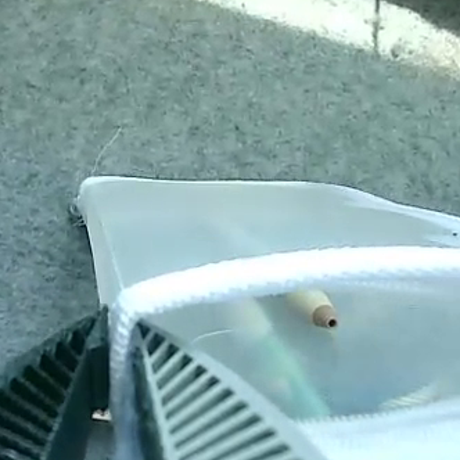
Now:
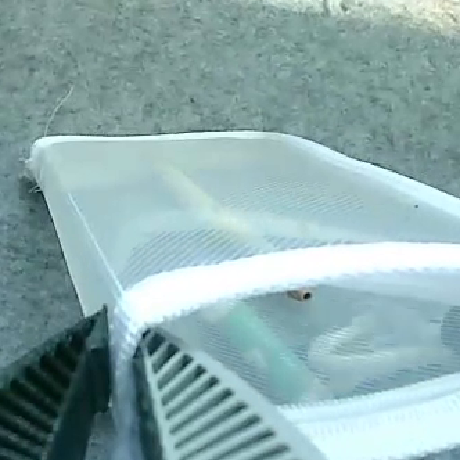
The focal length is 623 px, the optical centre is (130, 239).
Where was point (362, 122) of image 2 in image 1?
[402, 167]
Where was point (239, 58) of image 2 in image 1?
[286, 92]
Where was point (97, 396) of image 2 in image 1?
on the gripper
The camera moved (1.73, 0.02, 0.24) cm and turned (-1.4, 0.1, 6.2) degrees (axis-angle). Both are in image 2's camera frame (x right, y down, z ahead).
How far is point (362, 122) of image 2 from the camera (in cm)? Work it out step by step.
Match in image 1: (402, 167)
Lens distortion: small
Corrected for the turn = (402, 167) rotated by (1.4, -0.1, -6.2) degrees = (391, 123)
Parallax in x = 391 - 362 = 29 px
Pixels from centre = 391 - 130 = 261 px
Depth = (focal length × move right - pixels from centre × move ahead) / parallax = (623 × 1.73 - 261 × 0.24) / 29 = (1077.79 - 62.64) / 29 = 1015.15 / 29 = 35.0 cm
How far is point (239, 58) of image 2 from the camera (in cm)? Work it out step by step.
Match in image 1: (286, 92)
Lens distortion: small
Corrected for the turn = (286, 92) rotated by (1.4, -0.1, -6.2) degrees = (268, 60)
Parallax in x = 268 - 239 = 29 px
Pixels from centre = 268 - 130 = 138 px
Depth = (focal length × move right - pixels from centre × move ahead) / parallax = (623 × 1.73 - 138 × 0.24) / 29 = (1077.79 - 33.12) / 29 = 1044.67 / 29 = 36.0 cm
